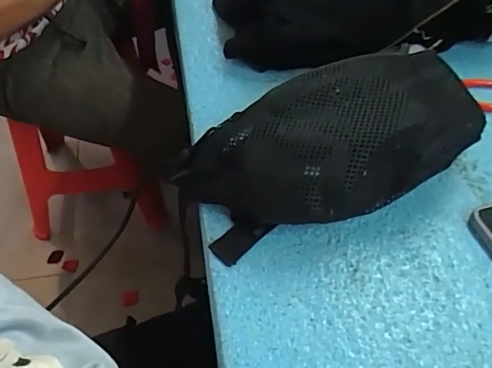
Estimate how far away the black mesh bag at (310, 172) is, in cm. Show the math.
Edge pixels: (185, 199), (450, 67)
Real span ≈ 24.5 cm
Apparent span = √((450 - 185)² + (199 - 67)²) = 296 px
Focal length ≈ 460 px
Distance = focal length × real span / apparent span = 460 × 24.5 / 296 = 38.1 cm
